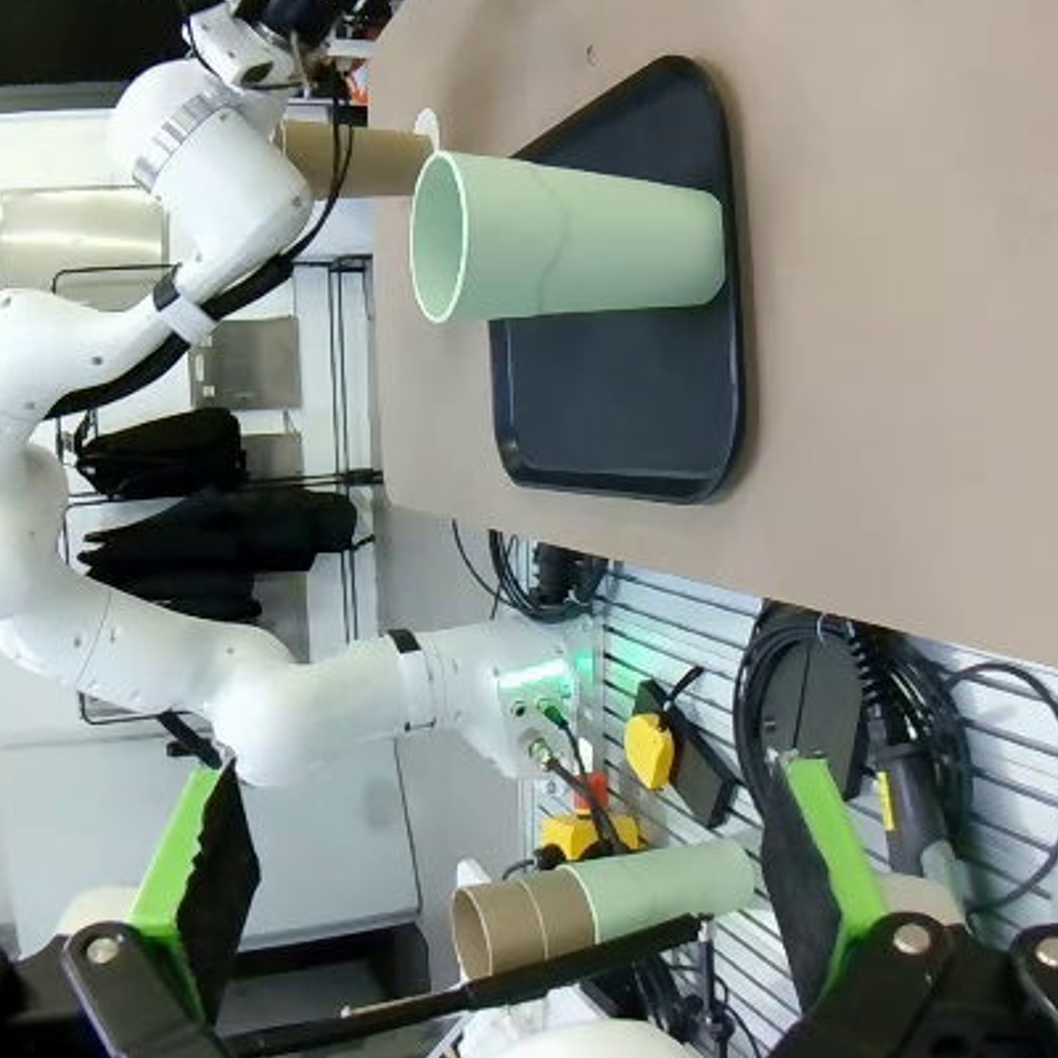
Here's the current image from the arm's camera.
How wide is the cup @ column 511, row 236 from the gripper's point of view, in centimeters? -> about 7.3 cm
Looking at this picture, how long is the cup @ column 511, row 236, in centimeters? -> about 17.0 cm
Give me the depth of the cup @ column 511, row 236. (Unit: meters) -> about 0.439 m
